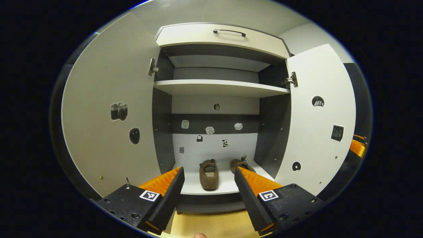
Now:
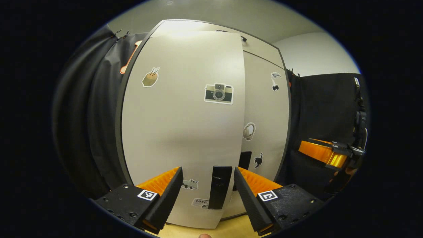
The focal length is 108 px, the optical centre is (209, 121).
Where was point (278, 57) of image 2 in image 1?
[283, 48]
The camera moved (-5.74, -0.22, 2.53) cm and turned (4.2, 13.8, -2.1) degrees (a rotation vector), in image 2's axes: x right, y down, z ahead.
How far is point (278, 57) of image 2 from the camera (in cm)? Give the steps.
Match in image 1: (283, 48)
Lens distortion: too large to triangulate
Estimated depth ≈ 30.3 cm
